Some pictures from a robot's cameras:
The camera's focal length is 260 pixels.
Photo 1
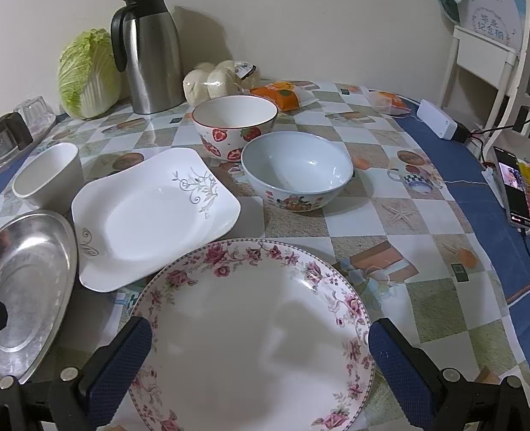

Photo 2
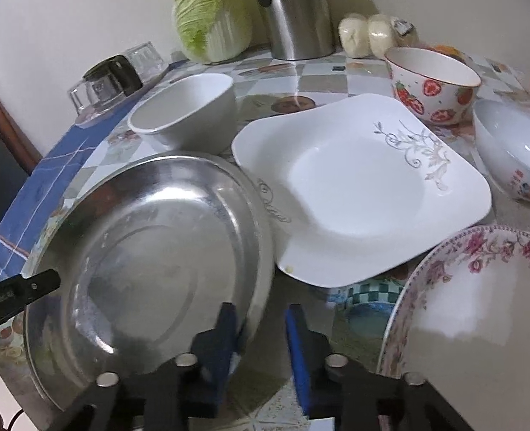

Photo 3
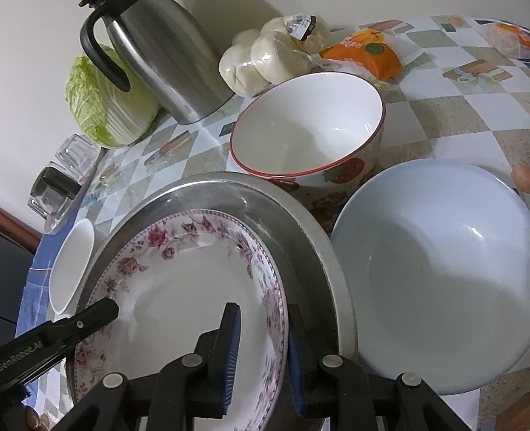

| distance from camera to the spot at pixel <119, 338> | 172 mm. |
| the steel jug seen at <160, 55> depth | 296 mm. |
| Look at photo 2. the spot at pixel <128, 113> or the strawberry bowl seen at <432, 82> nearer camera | The strawberry bowl seen at <432, 82>. |
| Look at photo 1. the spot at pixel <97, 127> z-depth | 457 mm. |
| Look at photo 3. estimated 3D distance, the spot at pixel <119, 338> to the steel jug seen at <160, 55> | 350 mm. |
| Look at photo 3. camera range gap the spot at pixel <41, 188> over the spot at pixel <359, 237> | 300 mm. |
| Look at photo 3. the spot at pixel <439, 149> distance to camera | 176 mm. |
